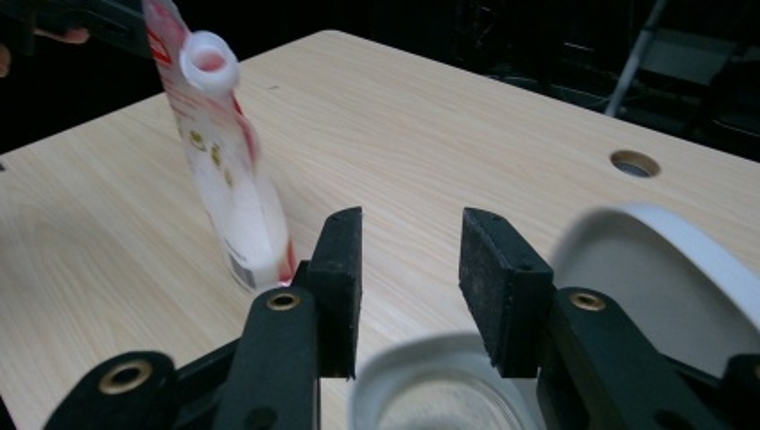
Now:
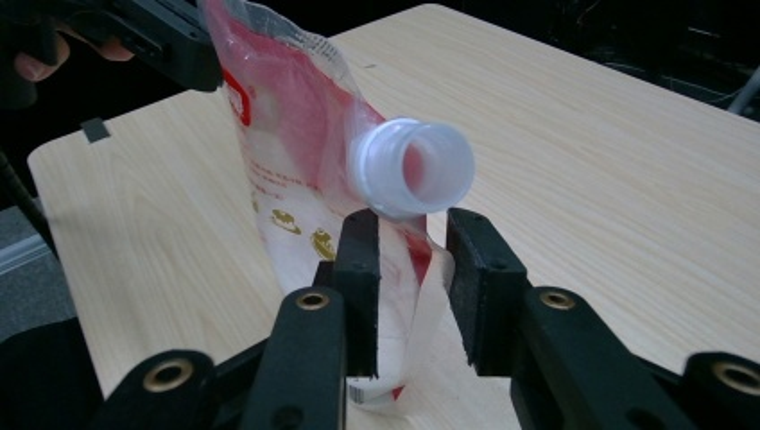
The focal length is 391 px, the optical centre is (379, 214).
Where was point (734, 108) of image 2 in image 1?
[610, 109]
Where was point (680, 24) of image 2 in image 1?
[560, 41]
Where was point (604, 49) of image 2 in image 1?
[504, 65]
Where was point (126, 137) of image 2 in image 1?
[24, 169]
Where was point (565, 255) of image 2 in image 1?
[442, 228]
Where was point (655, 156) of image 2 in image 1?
[515, 143]
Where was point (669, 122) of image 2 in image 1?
[527, 115]
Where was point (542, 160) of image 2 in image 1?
[424, 154]
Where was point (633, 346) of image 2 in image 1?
hidden
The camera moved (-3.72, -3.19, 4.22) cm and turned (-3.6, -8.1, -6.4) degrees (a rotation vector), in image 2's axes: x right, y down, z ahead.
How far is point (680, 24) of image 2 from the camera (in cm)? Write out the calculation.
In image 1: (560, 41)
Lens distortion: small
Corrected for the turn = (560, 41) rotated by (3.6, 8.1, 6.4) degrees = (662, 21)
Shift in x = 662 - 680 = -18 px
Pixels from centre = 662 - 379 = 283 px
Depth = (focal length · move right - pixels from centre · move ahead) / shift = (391 · (-3.72) - 283 · 4.22) / (-18) = (-1454.52 - 1194.26) / (-18) = -2648.78 / (-18) = 147.2 cm
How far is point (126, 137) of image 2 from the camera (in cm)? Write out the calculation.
In image 1: (24, 169)
Lens distortion: small
Corrected for the turn = (24, 169) rotated by (3.6, 8.1, 6.4) degrees = (118, 117)
Shift in y = 117 - 137 = -20 px
Pixels from centre = 117 - 214 = -97 px
Depth = (focal length · move down - pixels from centre · move ahead) / shift = (391 · (-3.19) - (-97) · 4.22) / (-20) = (-1247.29 - (-409.34)) / (-20) = -837.95 / (-20) = 41.9 cm
